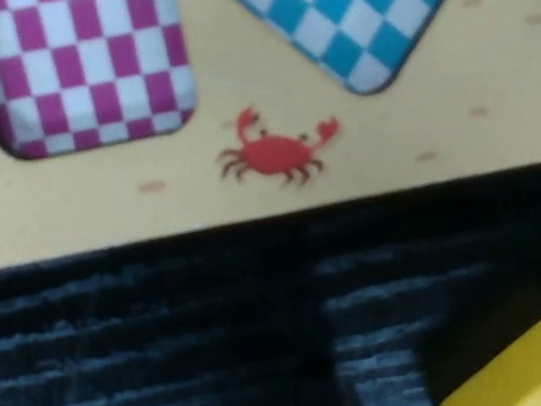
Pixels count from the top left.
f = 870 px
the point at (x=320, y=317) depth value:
123 mm
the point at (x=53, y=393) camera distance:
122 mm
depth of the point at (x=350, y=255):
122 mm
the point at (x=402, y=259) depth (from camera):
123 mm
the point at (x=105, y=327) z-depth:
121 mm
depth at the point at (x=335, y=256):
122 mm
